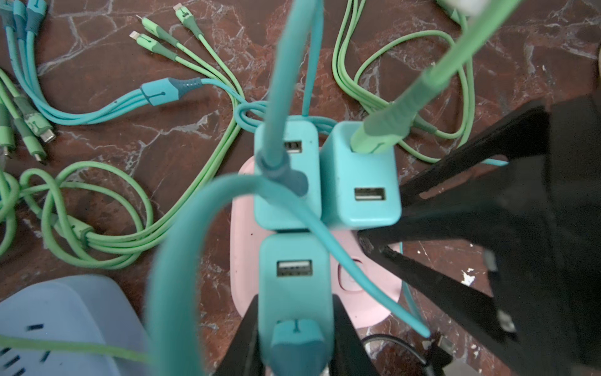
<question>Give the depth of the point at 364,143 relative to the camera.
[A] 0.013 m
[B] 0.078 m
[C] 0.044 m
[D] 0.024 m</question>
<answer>B</answer>
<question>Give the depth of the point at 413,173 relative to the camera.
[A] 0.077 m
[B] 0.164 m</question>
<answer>B</answer>
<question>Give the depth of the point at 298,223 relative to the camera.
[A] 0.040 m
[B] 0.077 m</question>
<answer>B</answer>
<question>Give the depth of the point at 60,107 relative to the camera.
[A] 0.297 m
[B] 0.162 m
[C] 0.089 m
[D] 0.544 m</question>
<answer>B</answer>
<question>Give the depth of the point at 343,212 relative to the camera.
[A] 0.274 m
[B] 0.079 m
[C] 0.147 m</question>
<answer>B</answer>
